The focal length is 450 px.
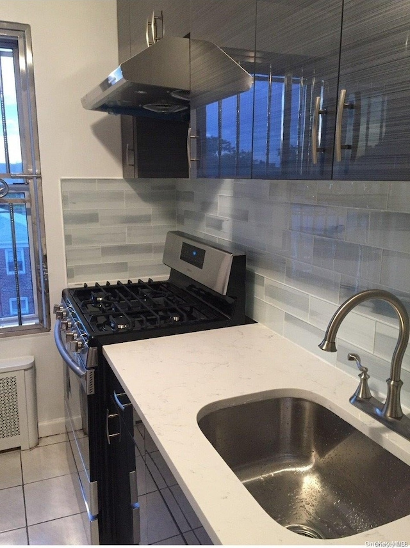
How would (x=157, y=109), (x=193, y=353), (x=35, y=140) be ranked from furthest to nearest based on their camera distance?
1. (x=35, y=140)
2. (x=157, y=109)
3. (x=193, y=353)

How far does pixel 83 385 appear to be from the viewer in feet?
5.65

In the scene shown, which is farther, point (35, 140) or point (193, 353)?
point (35, 140)

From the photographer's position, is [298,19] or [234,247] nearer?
[298,19]

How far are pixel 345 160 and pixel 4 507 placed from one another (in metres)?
2.14

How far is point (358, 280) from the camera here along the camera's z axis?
1340 millimetres

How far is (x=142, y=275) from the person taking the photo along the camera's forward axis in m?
2.65

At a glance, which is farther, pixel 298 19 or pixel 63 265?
pixel 63 265

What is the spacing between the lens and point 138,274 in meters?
2.64

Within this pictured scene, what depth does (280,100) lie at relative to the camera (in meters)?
1.13

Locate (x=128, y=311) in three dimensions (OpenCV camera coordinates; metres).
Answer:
(-0.33, 0.16, 1.92)

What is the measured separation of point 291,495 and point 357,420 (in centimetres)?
28

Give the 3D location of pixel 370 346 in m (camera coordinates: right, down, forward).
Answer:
(0.48, 0.21, 1.30)

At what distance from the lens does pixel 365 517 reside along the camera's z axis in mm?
1104

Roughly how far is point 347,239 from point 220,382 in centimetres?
58

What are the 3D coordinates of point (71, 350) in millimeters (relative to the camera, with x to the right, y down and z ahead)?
(-549, 316, 1848)

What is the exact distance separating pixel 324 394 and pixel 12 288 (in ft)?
6.28

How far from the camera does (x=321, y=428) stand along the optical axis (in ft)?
4.26

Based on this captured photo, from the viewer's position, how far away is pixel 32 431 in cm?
251

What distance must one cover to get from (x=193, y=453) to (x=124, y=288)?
1.46m

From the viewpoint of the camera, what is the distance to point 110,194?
2.51 meters

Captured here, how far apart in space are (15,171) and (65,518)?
1.73 meters

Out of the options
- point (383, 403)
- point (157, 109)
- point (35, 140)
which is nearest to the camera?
point (383, 403)
